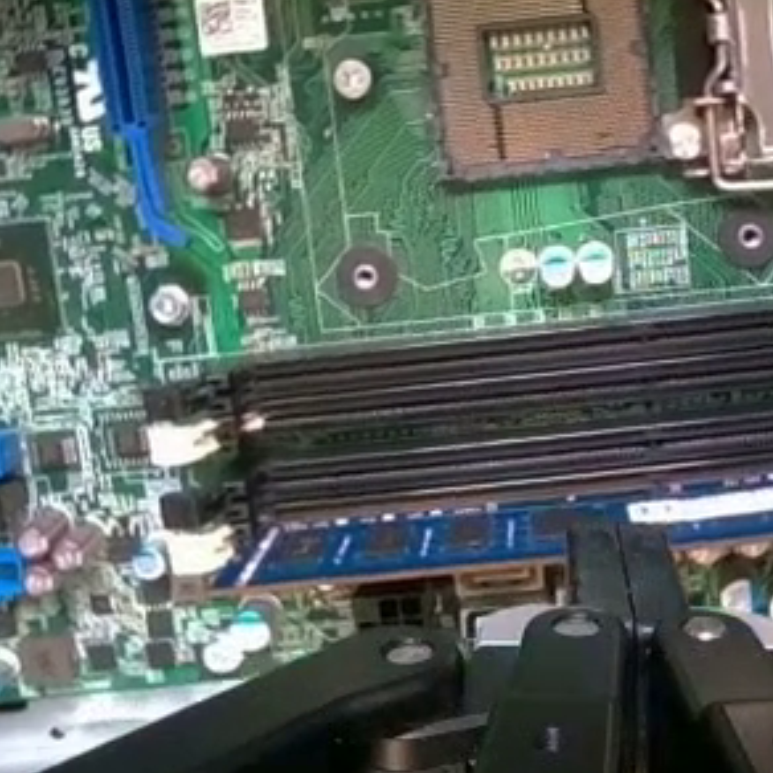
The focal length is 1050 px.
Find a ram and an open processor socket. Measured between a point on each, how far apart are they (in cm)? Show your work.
Ram: at (409, 549), depth ≈ 19.1 cm
Open processor socket: at (528, 62), depth ≈ 19.9 cm
Offset across the image ≈ 9.3 cm
Depth offset = 19.9 − 19.1 = 0.8 cm
Total distance = √(offset across the image² + depth offset²) = √(9.3² + 0.8²) = 9.3 cm
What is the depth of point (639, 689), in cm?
11.9
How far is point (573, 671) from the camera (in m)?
0.105
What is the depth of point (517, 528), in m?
0.193
